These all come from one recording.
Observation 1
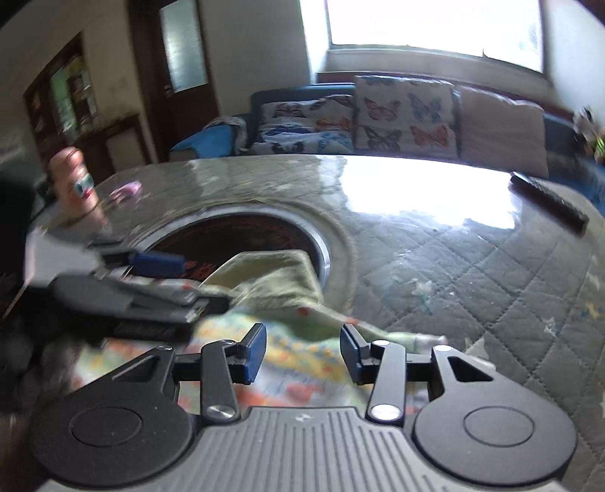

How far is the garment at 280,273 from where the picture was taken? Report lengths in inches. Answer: 9.3
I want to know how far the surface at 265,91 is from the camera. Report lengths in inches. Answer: 66.1
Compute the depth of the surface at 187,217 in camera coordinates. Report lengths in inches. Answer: 15.0
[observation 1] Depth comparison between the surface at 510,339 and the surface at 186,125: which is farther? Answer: surface at 186,125
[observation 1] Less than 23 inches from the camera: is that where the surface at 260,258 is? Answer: Yes
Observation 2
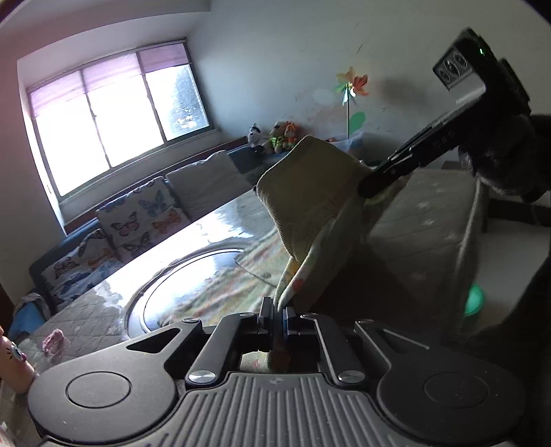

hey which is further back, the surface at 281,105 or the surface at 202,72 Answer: surface at 202,72
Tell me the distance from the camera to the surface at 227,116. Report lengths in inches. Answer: 107.2
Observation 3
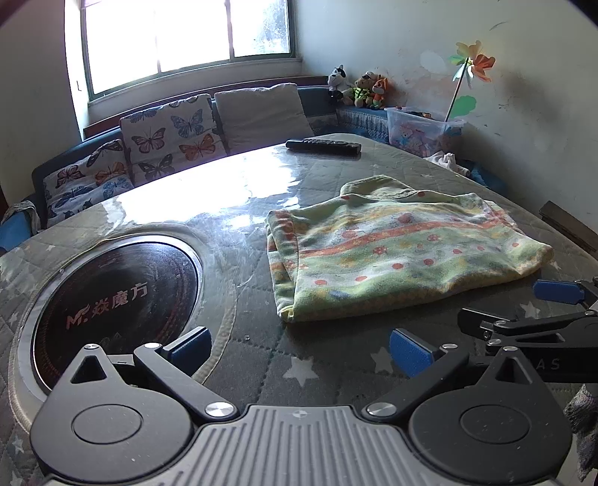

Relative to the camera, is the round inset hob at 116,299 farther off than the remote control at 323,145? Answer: No
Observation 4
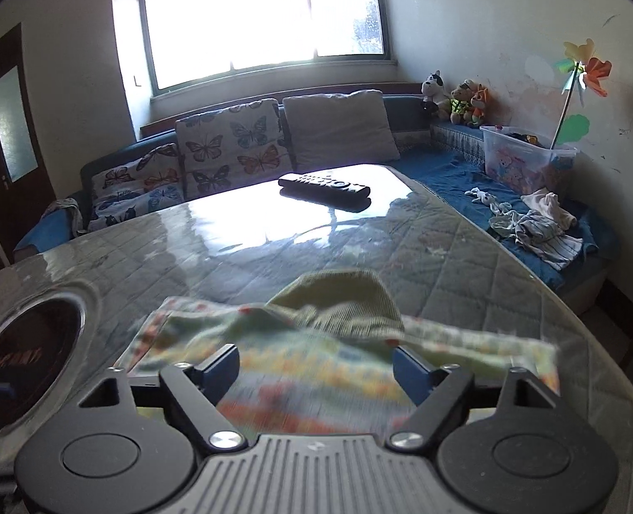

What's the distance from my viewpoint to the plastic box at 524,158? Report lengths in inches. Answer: 40.6
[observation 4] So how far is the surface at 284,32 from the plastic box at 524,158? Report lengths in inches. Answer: 85.9
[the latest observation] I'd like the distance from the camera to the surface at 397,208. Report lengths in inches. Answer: 15.8
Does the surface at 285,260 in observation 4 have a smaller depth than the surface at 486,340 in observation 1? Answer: No
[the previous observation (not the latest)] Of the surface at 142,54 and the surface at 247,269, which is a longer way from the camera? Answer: surface at 142,54
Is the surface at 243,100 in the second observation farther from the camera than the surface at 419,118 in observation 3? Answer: Yes
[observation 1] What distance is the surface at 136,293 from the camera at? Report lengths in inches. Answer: 5.7
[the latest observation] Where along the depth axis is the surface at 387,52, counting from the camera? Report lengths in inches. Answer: 91.2
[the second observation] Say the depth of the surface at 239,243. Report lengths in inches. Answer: 20.4
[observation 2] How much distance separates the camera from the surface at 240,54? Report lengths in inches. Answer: 81.3
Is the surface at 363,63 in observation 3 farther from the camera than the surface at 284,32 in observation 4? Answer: No
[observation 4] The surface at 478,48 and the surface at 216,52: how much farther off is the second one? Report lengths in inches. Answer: 30.3
